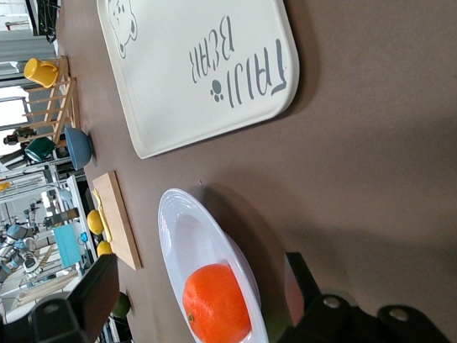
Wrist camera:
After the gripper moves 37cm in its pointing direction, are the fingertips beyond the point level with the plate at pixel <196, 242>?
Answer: yes
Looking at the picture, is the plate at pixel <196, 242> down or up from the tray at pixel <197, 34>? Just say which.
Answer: down
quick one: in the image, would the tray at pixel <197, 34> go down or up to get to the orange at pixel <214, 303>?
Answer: down
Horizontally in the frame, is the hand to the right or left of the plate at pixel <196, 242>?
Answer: right
